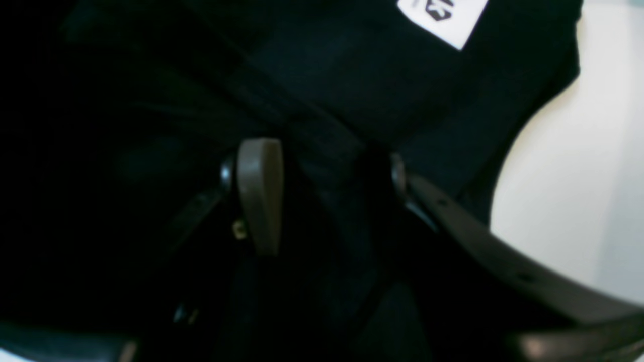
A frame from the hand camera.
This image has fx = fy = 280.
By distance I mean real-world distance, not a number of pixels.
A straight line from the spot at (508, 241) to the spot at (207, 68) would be 15.2 centimetres long.
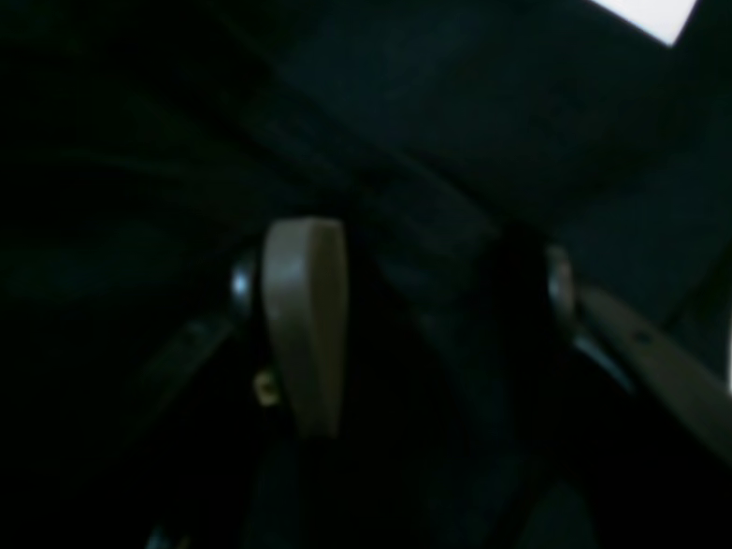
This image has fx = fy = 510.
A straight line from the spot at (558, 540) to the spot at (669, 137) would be 9.2 centimetres long.
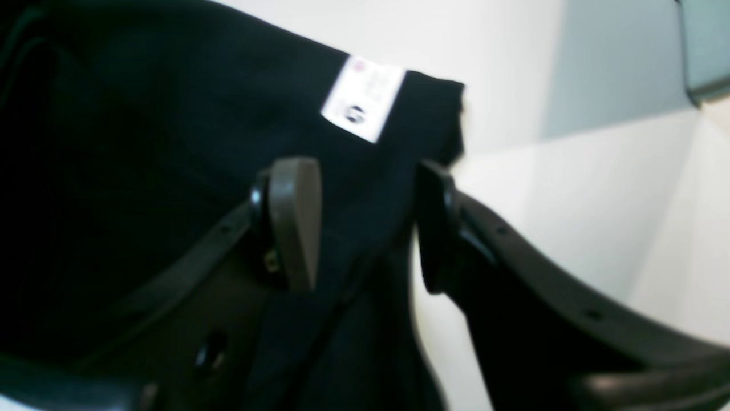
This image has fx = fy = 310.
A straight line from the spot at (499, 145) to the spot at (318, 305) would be 15.1 centimetres long.
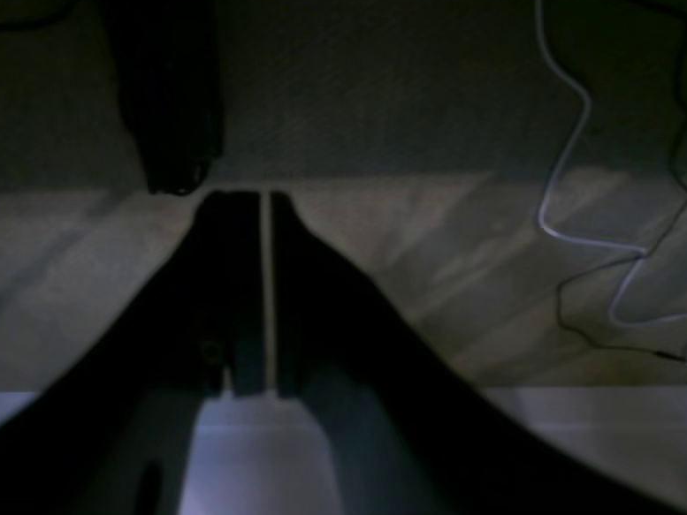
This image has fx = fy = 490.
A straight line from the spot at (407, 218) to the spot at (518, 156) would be 17.6 centimetres long.
